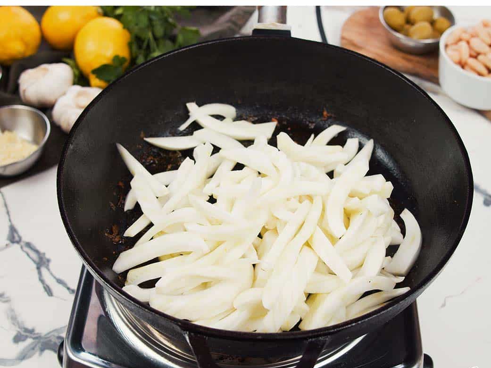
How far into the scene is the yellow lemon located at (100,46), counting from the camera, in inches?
Roughly 33.2 inches.
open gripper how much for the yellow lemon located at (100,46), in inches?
Roughly 2.4 inches.
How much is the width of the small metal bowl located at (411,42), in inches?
Roughly 2.9 inches.
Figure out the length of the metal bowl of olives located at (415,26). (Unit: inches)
Roughly 3.1 inches.
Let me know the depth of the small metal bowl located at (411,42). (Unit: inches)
Roughly 34.9 inches.
